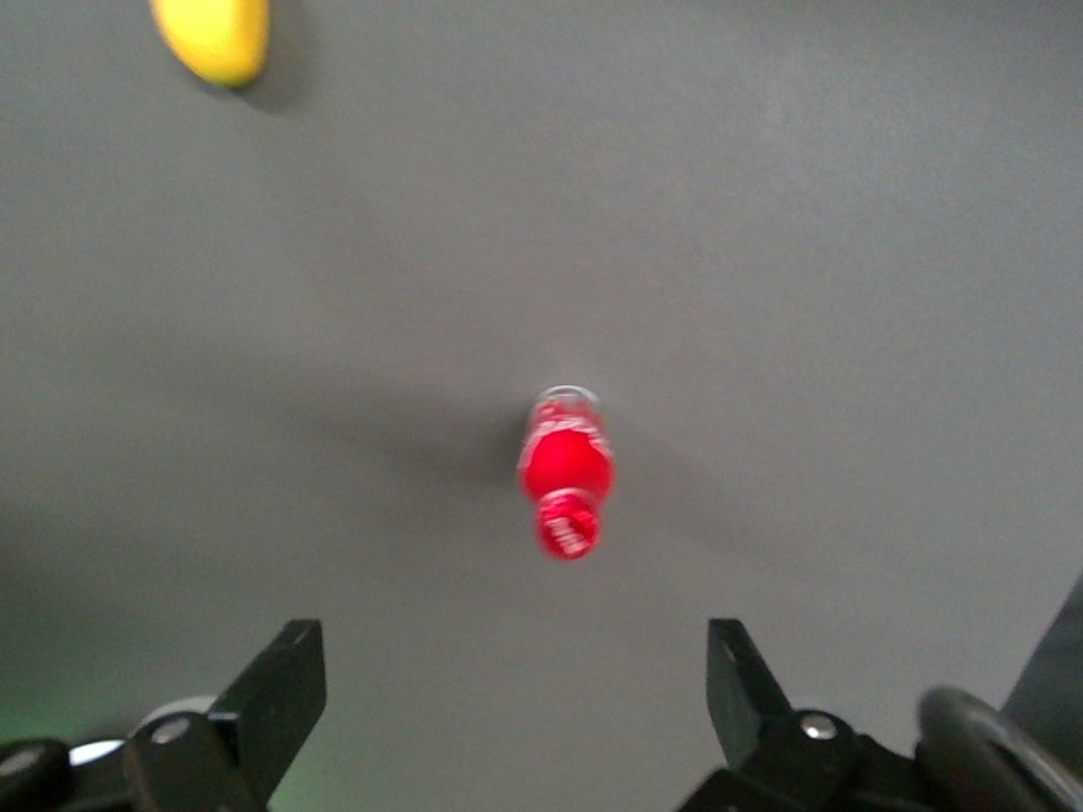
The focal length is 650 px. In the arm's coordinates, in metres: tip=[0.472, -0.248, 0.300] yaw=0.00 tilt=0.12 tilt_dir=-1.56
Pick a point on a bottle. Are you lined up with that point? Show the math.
Bottle: at (566, 464)
Going straight down, the gripper lands at: (535, 377)
Gap right in the image ≈ 0.017 m
Gap up in the image ≈ -0.018 m
Image right, in the arm's axes = (cos(yaw), sin(yaw)) = (cos(0.00), sin(0.00)) = (1.000, 0.000)
Image up, in the arm's axes = (-sin(yaw), cos(yaw)) = (0.000, 1.000)
Move = gap right × image right + gap up × image up = 0.017 × (1.000, 0.000) + (-0.018) × (0.000, 1.000) = (0.017, -0.018) m
Goal = tip + move = (0.472, -0.248) + (0.017, -0.018) = (0.489, -0.266) m
Length of the move = √(0.017² + (-0.018)²) = 0.025 m
Lined up (within 0.02 m)? 0.025 ≥ 0.02, so no
